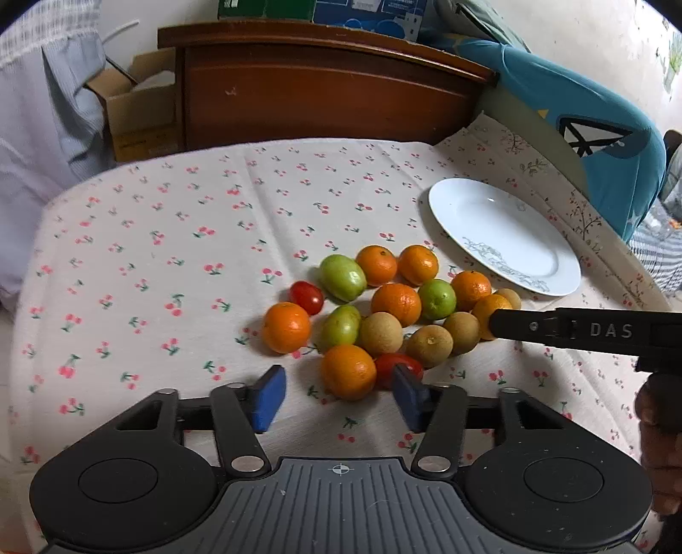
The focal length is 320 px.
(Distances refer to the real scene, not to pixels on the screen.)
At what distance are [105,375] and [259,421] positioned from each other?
124 millimetres

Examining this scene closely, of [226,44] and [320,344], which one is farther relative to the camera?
[226,44]

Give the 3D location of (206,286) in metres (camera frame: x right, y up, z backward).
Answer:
(-0.094, 0.005, -0.206)

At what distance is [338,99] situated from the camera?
376mm

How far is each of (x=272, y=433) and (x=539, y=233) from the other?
38.0cm

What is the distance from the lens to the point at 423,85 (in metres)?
0.39

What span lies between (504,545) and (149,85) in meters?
0.75

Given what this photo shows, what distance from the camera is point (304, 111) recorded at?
377 millimetres

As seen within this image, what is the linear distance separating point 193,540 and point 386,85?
483 millimetres

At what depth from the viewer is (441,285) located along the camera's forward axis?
8.35 inches

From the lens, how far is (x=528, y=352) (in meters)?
0.22

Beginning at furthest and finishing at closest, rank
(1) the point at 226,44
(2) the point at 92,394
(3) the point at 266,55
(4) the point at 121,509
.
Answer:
(3) the point at 266,55
(1) the point at 226,44
(2) the point at 92,394
(4) the point at 121,509

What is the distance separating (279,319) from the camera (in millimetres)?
173

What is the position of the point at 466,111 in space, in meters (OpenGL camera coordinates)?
(0.205, 0.303, -0.435)

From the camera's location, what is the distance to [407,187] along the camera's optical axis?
1.165 feet

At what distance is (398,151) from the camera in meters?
0.41

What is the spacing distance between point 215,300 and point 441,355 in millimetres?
150

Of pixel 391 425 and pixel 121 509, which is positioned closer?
pixel 121 509

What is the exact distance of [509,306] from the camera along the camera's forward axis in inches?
8.13

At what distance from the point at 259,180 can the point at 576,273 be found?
0.36m

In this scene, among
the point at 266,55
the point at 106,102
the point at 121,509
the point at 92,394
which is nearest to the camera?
the point at 121,509

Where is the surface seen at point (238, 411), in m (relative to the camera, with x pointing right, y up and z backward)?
(-0.030, -0.034, -0.084)

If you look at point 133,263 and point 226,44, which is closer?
point 133,263
